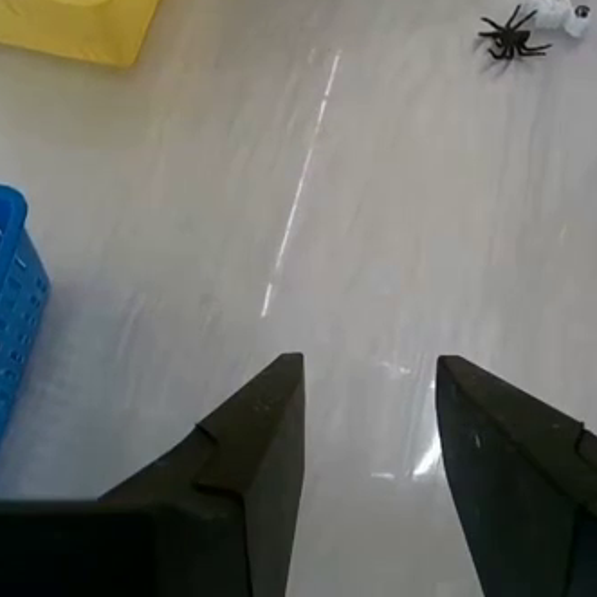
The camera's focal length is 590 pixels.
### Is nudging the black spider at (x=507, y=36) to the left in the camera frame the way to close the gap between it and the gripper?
yes

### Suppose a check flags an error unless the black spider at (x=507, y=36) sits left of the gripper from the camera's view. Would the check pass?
no

